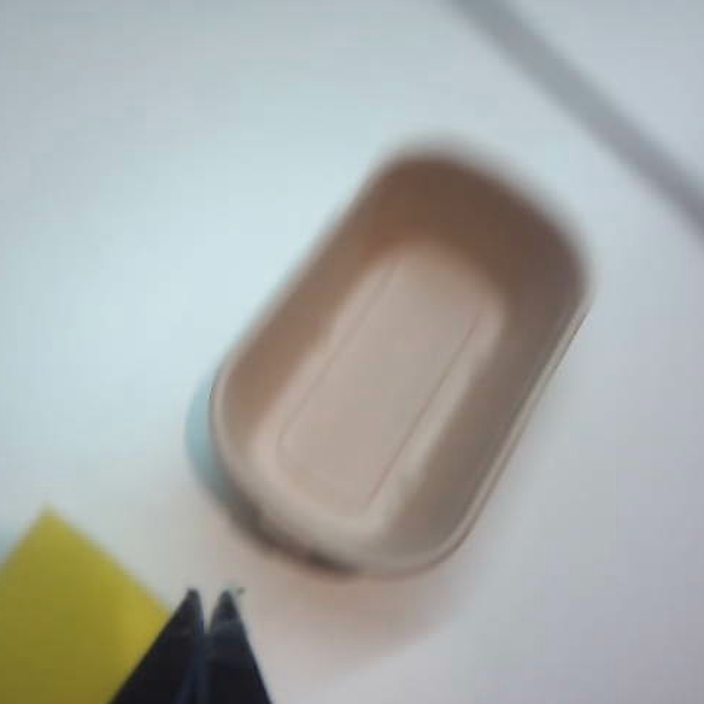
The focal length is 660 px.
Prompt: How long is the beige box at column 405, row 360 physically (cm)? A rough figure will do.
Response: 20 cm, roughly.

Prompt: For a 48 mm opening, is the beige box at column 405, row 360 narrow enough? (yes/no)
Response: No.

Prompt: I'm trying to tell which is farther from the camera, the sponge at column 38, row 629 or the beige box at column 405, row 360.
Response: The beige box sits farther back.

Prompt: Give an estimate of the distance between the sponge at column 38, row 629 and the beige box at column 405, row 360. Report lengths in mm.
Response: Looks like 198 mm.

